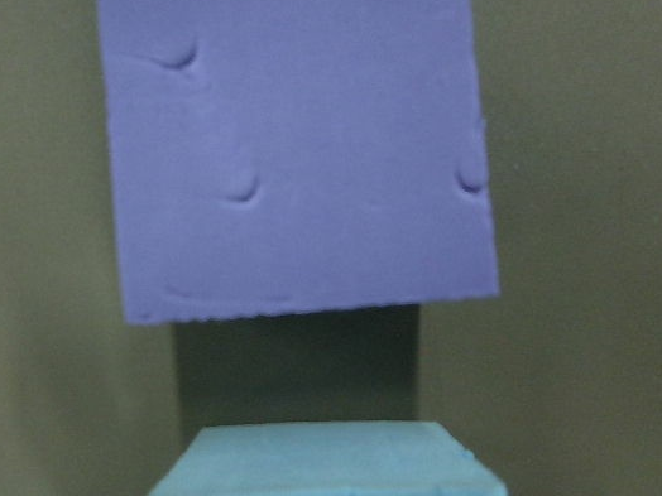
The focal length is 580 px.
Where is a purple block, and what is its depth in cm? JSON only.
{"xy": [297, 124], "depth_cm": 9.5}
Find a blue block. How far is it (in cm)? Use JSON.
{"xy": [325, 487], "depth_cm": 9.6}
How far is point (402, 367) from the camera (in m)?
0.16
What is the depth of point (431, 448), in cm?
11.8
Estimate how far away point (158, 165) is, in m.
0.10
